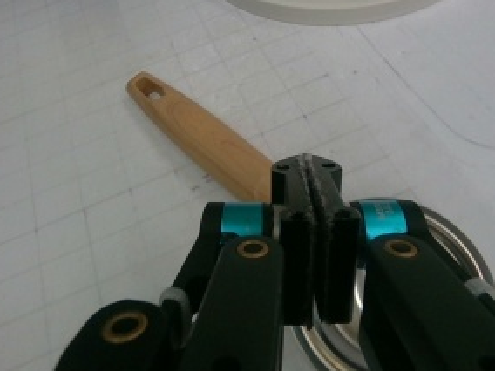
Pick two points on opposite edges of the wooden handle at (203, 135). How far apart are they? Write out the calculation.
Physical size ~ 2.1 cm
Endpoints: (188, 154), (217, 119)
Size in the image = sqrt((217 - 188)**2 + (154 - 119)**2) = 45 px
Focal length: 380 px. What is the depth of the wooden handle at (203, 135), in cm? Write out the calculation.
Depth = focal length * physical size / size in the image = 380 * 2.1 / 45 = 17.7 cm
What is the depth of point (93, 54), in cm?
23.7
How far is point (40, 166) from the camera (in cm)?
19.9
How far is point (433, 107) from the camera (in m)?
0.18
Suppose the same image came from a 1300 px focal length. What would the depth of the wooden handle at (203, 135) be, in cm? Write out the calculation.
Depth = focal length * physical size / size in the image = 1300 * 2.1 / 45 = 60.7 cm
